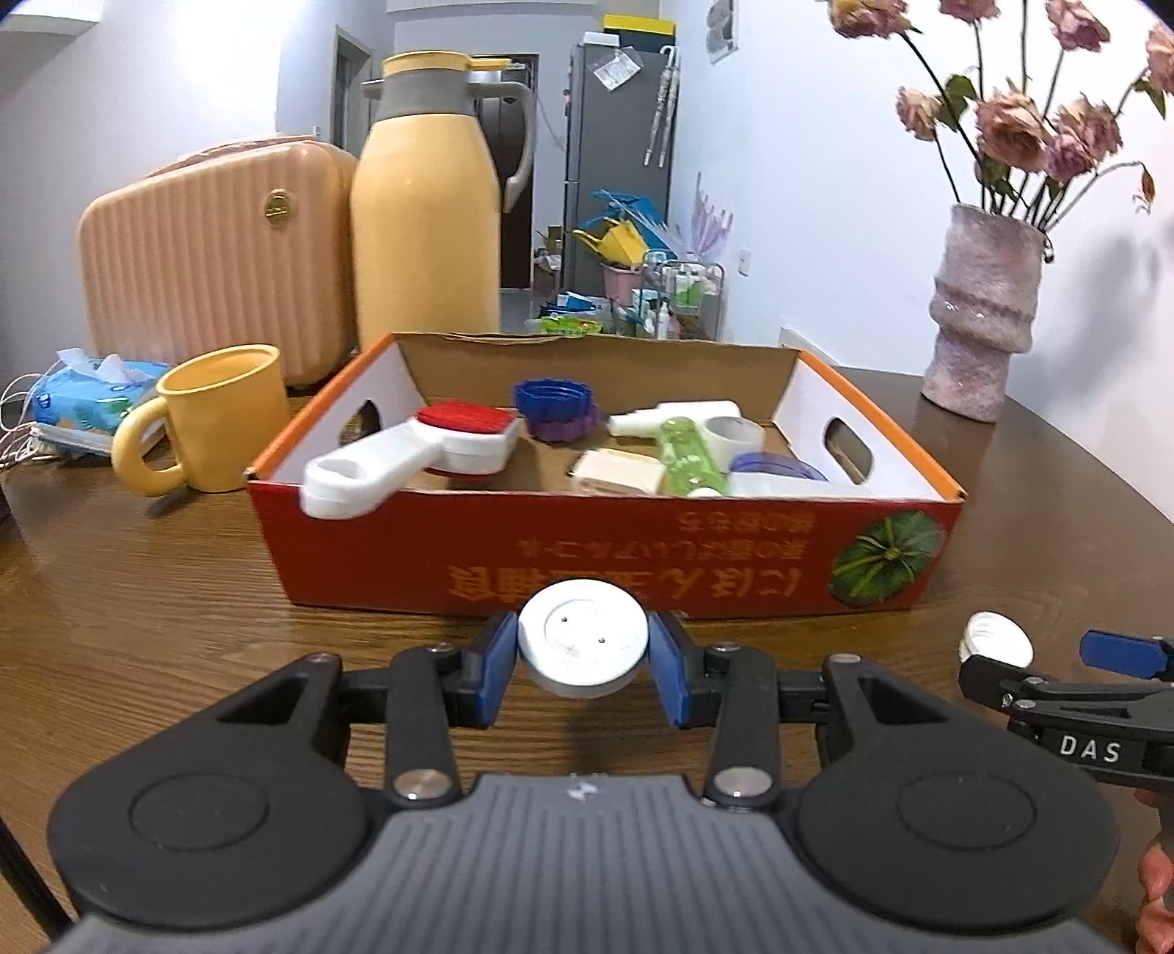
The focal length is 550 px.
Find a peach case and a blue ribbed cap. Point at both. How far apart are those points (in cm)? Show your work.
Peach case: pixel (213, 250), depth: about 36.8 cm
Blue ribbed cap: pixel (555, 401), depth: about 35.9 cm
Difference across the image: about 34.3 cm
Depth difference = 36.8 - 35.9 = 0.9 cm
Total distance = sqrt(difference across the image^2 + depth difference^2) = sqrt(34.3^2 + 0.9^2) = 34.3 cm
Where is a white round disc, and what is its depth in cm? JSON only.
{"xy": [584, 639], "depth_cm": 13.0}
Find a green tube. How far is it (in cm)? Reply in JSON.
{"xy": [687, 456], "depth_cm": 32.6}
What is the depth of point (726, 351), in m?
0.404
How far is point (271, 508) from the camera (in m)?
0.201
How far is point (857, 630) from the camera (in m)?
0.240
